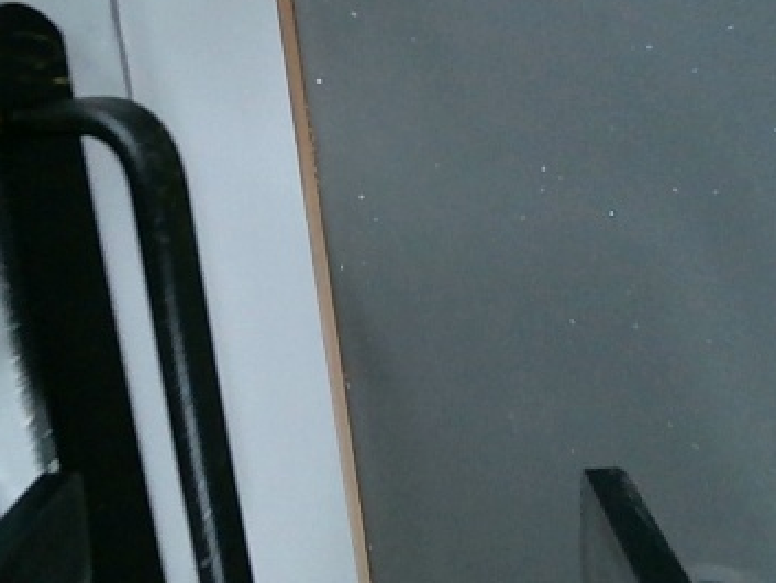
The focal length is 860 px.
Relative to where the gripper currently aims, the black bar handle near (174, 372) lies 0.035 meters left and 0.026 meters up.
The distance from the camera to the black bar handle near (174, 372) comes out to 0.179 meters.
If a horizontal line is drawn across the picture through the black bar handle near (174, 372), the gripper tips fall below it.
